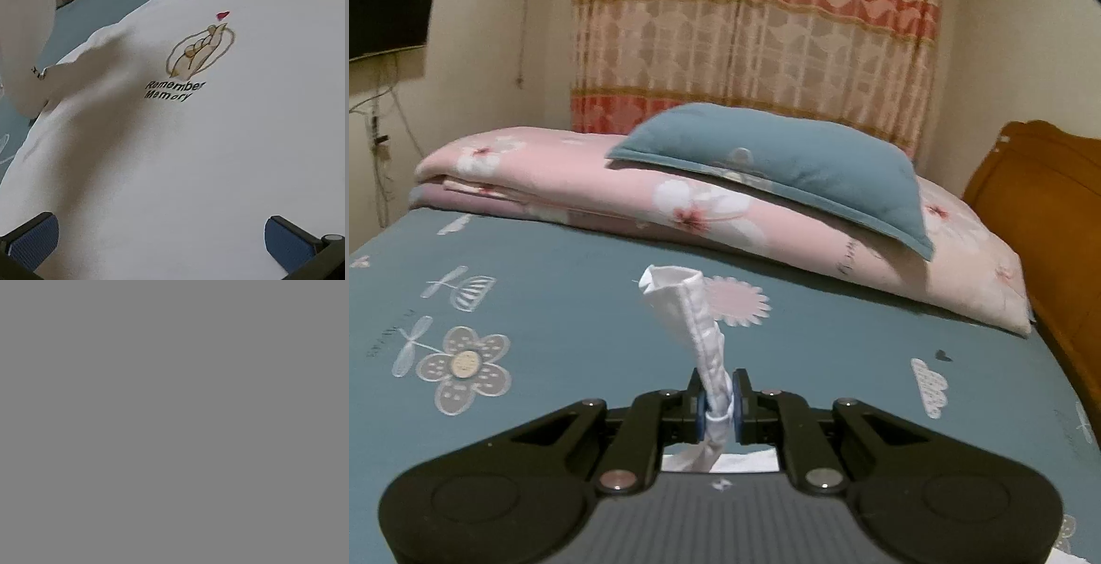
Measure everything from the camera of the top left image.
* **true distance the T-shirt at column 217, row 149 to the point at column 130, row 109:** 119 mm
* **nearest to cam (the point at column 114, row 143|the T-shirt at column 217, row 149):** The T-shirt at column 217, row 149
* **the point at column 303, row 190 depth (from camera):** 160 mm
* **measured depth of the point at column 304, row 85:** 206 mm
